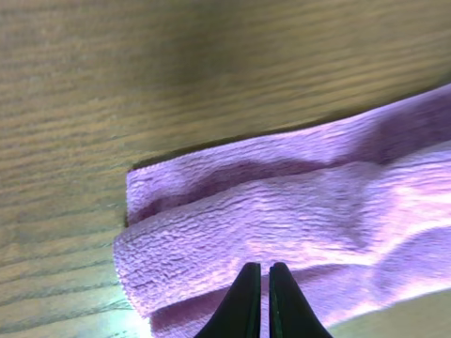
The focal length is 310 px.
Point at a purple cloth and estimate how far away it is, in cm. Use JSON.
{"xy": [398, 198], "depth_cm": 17.1}
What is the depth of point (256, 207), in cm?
17.2
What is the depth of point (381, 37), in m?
0.209
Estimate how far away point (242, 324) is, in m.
0.060
